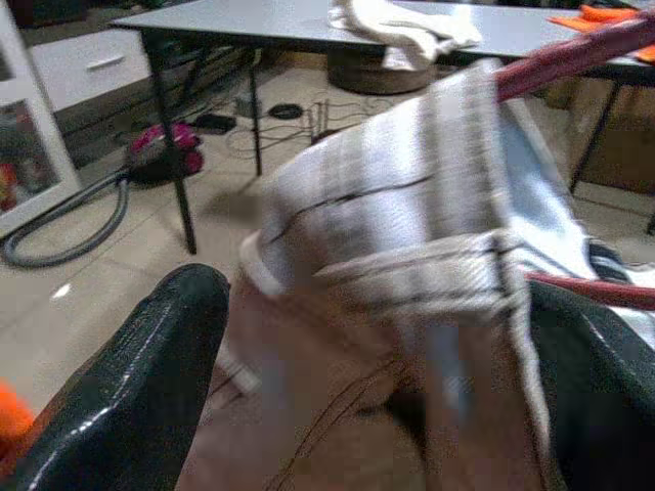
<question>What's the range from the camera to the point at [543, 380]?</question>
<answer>8.1 cm</answer>
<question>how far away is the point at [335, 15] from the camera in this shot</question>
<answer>97.3 cm</answer>
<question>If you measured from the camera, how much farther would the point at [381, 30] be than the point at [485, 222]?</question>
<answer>78.9 cm</answer>
